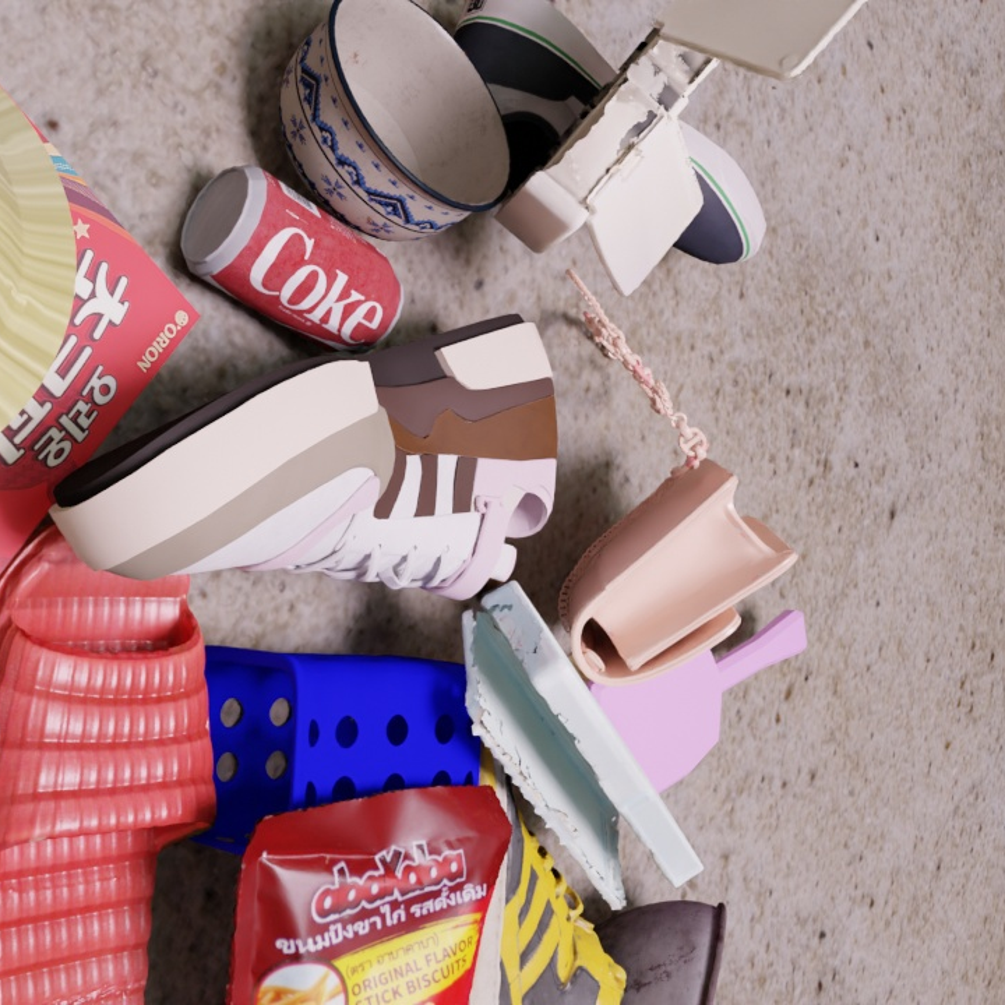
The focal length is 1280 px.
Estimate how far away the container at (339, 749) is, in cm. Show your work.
Edges: (212, 749), (483, 749)
Real size ≈ 12.2 cm
Size in pixels = 483 − 212 = 271 px
Distance from the camera = focal length × real size / size in pixels = 1280 × 12.2 / 271 = 57.6 cm
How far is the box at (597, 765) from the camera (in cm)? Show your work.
Edges: (483, 597), (677, 887)
Real size ≈ 16.9 cm
Size in pixels = √((677 − 483)² + (887 − 597)²) = 349 px
Distance from the camera = focal length × real size / size in pixels = 1280 × 16.9 / 349 = 62.0 cm
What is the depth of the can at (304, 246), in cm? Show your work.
Edges: (193, 199), (391, 330)
Real size ≈ 10.7 cm
Size in pixels = √((391 − 193)² + (330 − 199)²) = 237 px
Distance from the camera = focal length × real size / size in pixels = 1280 × 10.7 / 237 = 57.8 cm
